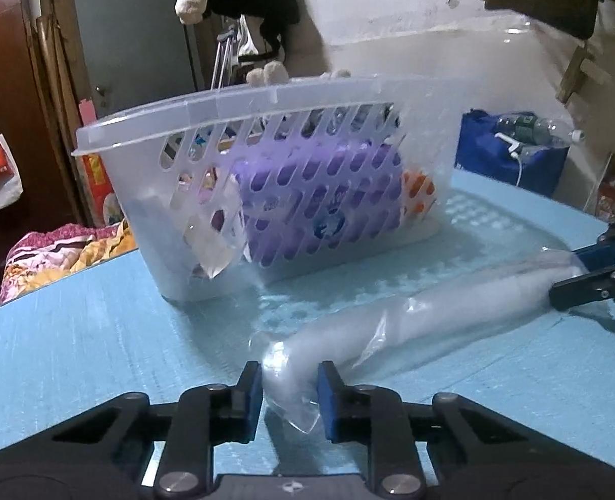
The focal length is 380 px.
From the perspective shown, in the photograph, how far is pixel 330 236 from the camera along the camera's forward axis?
0.27 meters

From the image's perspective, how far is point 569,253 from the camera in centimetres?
21.7

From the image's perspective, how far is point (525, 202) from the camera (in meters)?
0.37

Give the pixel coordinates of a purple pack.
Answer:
(319, 198)

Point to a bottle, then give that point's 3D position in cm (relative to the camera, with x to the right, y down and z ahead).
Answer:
(529,129), at (47.0, -26.4, 67.0)

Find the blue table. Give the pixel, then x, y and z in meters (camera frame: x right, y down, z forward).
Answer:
[86,345], at (-0.149, 0.062, 0.217)

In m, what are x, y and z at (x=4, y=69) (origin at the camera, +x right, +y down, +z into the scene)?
(-1.745, -1.127, 1.483)

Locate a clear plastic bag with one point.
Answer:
(414, 319)

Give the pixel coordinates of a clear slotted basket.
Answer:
(268, 129)

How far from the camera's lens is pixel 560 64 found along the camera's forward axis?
606 mm

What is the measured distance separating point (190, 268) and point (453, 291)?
0.535 ft

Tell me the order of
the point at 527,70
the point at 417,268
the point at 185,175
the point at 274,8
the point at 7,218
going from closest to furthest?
1. the point at 185,175
2. the point at 417,268
3. the point at 527,70
4. the point at 274,8
5. the point at 7,218

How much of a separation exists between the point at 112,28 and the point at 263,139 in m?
2.68

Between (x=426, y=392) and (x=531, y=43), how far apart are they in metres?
0.85

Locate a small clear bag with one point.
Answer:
[213, 239]

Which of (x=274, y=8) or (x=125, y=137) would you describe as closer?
(x=125, y=137)

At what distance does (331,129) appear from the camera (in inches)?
8.81

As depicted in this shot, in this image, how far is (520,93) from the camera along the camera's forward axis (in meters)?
0.73

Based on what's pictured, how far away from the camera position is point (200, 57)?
248.5 cm

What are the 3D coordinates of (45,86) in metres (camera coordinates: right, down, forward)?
(-1.644, -1.101, 1.819)

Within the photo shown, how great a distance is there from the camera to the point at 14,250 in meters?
0.97

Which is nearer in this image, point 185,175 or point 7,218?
point 185,175

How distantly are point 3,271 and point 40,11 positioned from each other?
212.8 cm
